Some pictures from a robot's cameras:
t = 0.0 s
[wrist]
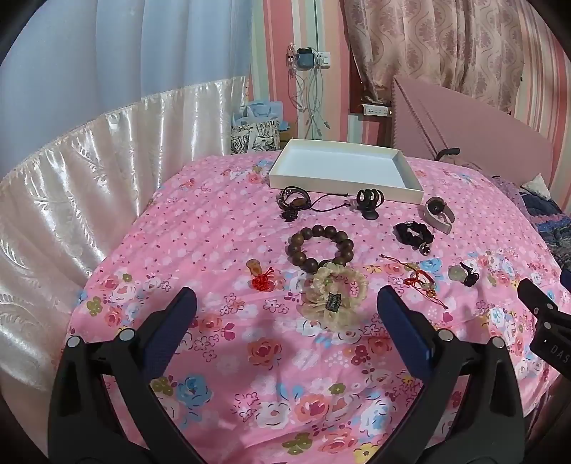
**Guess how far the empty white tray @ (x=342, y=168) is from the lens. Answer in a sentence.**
The depth is 53.0 cm.

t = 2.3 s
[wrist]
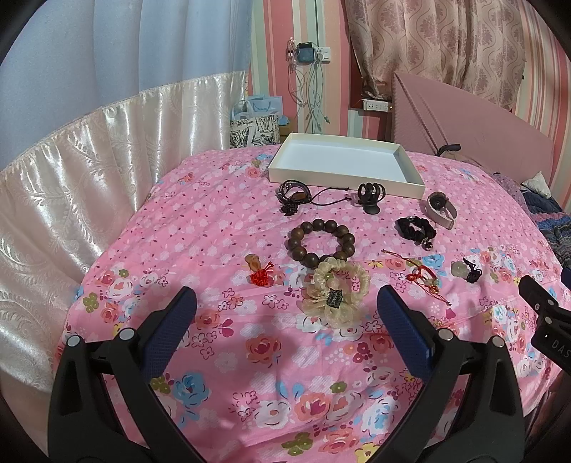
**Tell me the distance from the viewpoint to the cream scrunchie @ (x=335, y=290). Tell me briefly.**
23.9 cm, roughly.

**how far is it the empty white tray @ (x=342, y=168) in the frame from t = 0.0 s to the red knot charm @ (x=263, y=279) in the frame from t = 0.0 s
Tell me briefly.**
Just about 37.1 cm.

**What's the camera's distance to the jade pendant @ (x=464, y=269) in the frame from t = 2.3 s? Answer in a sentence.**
It's roughly 25.0 cm from the lens.

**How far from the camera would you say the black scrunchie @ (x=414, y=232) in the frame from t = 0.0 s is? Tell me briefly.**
Somewhere near 33.9 cm.

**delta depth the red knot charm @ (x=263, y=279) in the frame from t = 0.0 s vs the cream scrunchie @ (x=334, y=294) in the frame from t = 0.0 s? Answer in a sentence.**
It's 3.9 cm deeper.

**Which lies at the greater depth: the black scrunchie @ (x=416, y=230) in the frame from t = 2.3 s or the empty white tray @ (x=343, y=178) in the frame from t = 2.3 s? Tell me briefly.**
The empty white tray, by depth.

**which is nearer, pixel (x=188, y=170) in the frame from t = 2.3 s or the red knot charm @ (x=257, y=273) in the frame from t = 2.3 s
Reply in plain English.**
The red knot charm @ (x=257, y=273) in the frame from t = 2.3 s, it seems.

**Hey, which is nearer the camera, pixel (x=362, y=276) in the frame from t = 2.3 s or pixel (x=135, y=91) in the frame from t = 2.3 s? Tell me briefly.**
Closer: pixel (x=362, y=276) in the frame from t = 2.3 s

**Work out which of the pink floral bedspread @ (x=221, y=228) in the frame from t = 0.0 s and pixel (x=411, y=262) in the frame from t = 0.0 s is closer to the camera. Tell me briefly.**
Closer: pixel (x=411, y=262) in the frame from t = 0.0 s

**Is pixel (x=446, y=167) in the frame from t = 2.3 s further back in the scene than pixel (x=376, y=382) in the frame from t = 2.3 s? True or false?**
True.

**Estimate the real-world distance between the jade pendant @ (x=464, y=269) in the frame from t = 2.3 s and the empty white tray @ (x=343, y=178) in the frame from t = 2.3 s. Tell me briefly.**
~27.9 cm

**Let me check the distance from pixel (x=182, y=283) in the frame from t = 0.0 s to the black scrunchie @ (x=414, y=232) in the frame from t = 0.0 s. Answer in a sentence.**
The distance is about 38.0 cm.

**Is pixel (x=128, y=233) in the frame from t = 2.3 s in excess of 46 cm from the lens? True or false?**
False.

